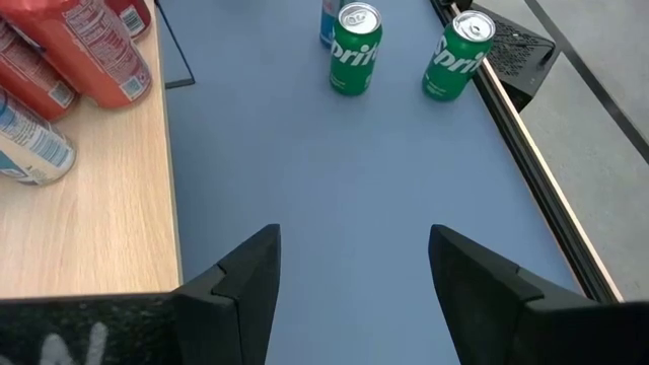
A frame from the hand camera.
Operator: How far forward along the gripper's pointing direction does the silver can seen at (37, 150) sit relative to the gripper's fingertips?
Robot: Approx. 0.146 m.
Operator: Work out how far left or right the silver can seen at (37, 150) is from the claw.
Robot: Best guess: 0.233 m to the left.
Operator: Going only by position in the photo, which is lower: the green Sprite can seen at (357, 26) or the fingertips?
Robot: In the photo, the fingertips appear lower than the green Sprite can seen at (357, 26).
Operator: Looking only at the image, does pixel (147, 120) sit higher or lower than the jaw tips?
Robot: In the image, pixel (147, 120) appears higher than the jaw tips.
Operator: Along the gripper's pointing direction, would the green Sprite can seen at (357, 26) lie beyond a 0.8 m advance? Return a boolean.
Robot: False
